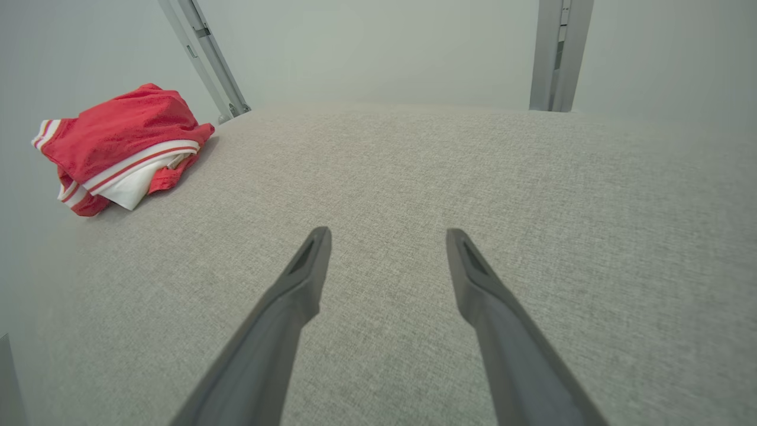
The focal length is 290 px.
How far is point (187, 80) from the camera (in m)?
0.862
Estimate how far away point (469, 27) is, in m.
0.548
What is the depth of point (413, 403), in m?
0.130
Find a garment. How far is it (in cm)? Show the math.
Location: (122, 149)
Edge pixels: (110, 100), (144, 195)
Apparent size = sqrt((144 - 110)**2 + (195 - 100)**2) = 101 px
Physical size ~ 11.9 cm
Depth = focal length * physical size / apparent size = 290 * 11.9 / 101 = 34.2 cm
